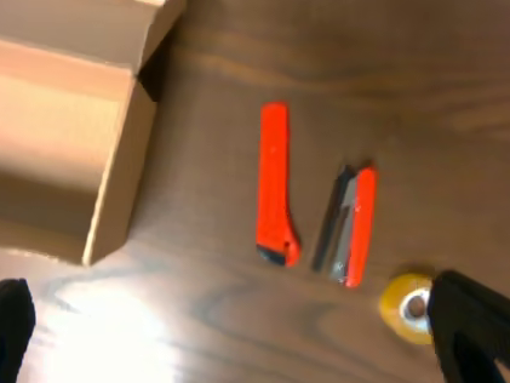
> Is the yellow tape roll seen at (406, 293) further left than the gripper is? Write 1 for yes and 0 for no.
0
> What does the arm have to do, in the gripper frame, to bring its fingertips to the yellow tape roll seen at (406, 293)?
right: 16.1 cm; down: 17.1 cm; forward: 18.9 cm
